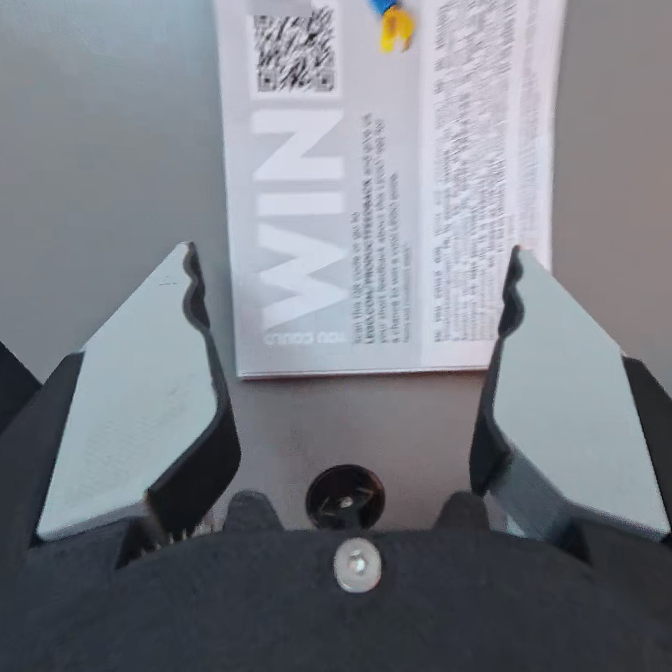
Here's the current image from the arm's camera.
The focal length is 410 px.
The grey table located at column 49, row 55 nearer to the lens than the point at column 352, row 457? yes
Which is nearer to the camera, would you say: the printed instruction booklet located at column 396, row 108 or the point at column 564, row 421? point at column 564, row 421
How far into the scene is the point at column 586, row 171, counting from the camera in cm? 15.9
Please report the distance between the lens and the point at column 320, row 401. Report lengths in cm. 18.2
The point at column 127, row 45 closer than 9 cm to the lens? no
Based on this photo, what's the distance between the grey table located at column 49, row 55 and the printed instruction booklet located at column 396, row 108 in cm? 12.5
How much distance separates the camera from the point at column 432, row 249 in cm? 16.5
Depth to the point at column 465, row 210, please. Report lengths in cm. 16.1
